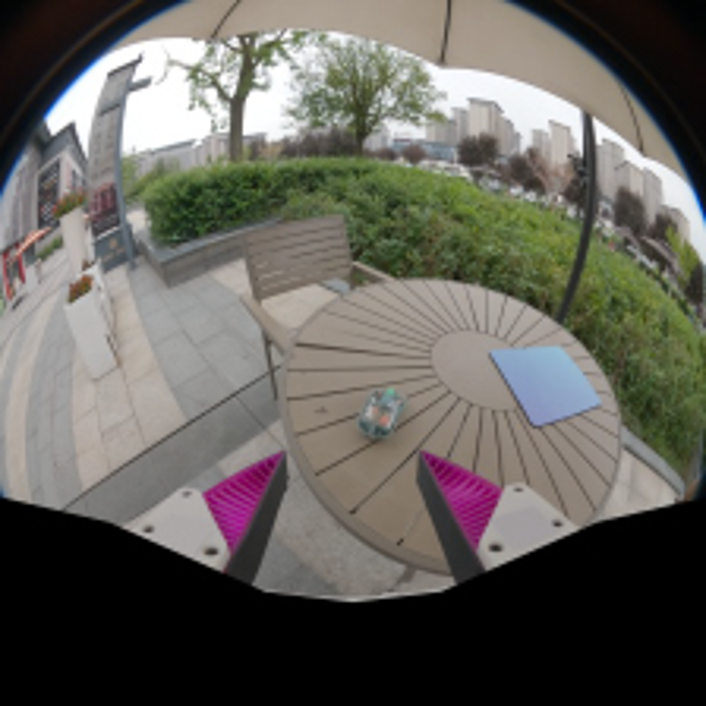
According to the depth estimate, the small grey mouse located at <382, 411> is 41 centimeters from the camera.
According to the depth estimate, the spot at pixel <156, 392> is 139 centimeters from the camera.
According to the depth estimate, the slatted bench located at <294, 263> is 109 centimeters from the camera.
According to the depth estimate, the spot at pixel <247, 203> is 288 centimeters from the camera.
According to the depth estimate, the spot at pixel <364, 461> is 36 centimeters from the camera.
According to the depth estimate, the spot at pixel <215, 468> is 111 centimeters from the camera.
